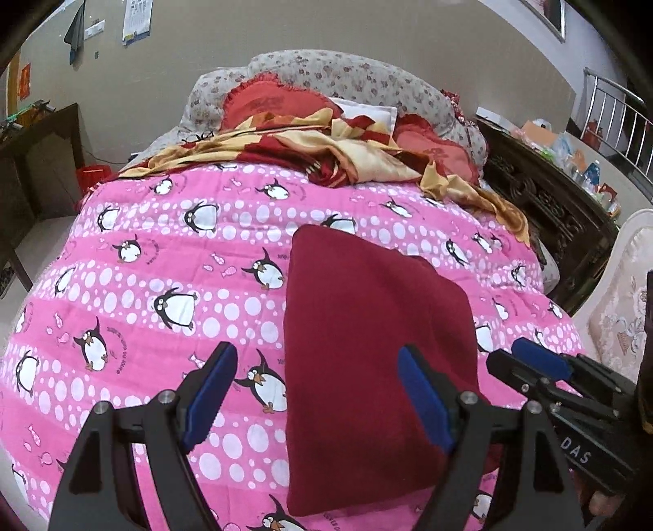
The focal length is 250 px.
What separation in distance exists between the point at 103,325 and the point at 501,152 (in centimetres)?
161.0

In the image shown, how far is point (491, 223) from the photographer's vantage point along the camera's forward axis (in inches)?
20.75

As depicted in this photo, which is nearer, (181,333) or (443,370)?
(443,370)

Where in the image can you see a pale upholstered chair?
(620, 294)

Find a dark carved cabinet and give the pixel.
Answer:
(563,221)

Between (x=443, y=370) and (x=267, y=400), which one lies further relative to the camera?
(x=267, y=400)

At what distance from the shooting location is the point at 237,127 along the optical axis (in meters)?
0.583

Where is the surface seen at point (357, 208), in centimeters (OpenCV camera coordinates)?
(6.1, -10.2, 34.8)

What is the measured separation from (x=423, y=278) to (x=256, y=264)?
0.642 feet

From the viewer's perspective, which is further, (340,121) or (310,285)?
(340,121)

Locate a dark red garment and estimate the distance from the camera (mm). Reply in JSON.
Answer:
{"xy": [367, 347], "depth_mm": 186}

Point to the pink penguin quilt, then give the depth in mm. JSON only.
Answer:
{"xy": [163, 266], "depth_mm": 267}

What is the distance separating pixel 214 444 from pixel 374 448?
5.18 inches

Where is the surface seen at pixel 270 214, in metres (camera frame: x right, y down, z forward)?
(-0.061, -0.088, 0.327)

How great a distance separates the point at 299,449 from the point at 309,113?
764 mm

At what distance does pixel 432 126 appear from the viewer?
0.837m

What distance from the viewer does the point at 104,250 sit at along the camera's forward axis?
0.803 feet

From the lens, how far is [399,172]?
1.425ft

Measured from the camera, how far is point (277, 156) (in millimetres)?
399

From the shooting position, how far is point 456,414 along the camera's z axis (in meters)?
0.063

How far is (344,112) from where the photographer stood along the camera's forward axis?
0.707 metres
